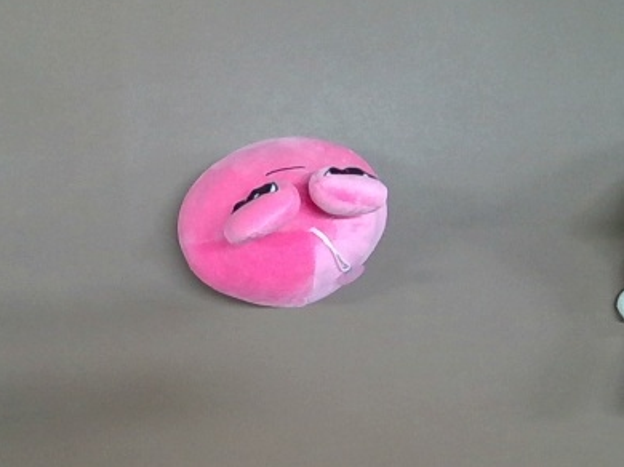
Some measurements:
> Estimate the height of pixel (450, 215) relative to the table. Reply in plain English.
Relative to the table, the height of pixel (450, 215) is 0.0 cm.
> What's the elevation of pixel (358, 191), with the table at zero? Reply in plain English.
Relative to the table, the height of pixel (358, 191) is 16.2 cm.
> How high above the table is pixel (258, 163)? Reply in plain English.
Relative to the table, the height of pixel (258, 163) is 7.4 cm.
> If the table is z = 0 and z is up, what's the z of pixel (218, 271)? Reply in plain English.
Pixel (218, 271) is 8.4 cm above the table.
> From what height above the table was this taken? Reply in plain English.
The camera is 64.5 cm above the table.
